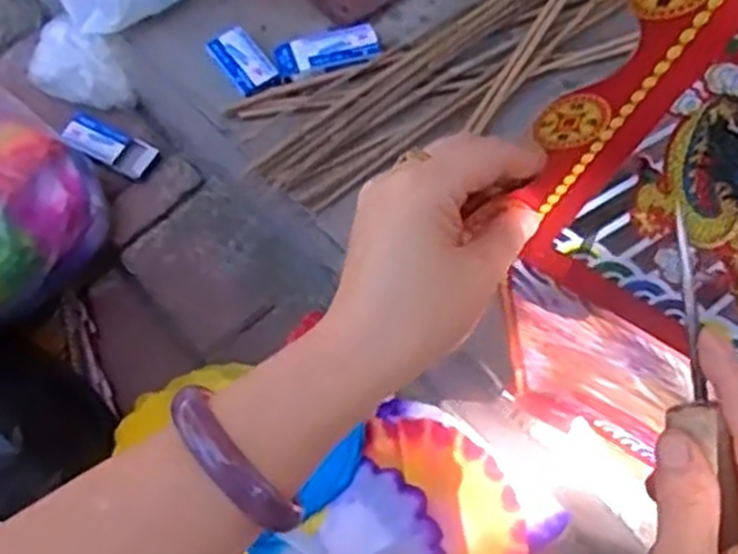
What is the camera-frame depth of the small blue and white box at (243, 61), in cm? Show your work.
Edges: (220, 33), (265, 89)
Actual size across the line of sight: about 6.5 cm
Apparent size = sqrt((265 - 220)^2 + (89 - 33)^2) = 72 px
Focal length: about 860 px
Distance = focal length * actual size / apparent size = 860 * 6.5 / 72 = 77.6 cm
